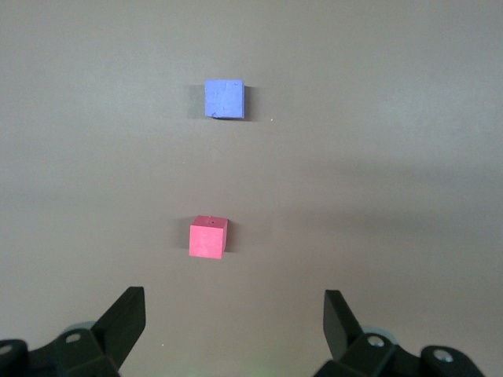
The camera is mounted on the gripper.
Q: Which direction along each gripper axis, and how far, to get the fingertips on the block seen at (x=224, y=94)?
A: Left: 39 mm, then up: 191 mm, then forward: 349 mm.
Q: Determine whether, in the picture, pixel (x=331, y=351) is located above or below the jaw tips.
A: Below.
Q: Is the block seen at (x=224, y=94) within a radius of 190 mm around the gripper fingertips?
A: No.
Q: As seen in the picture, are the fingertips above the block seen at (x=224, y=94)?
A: No.
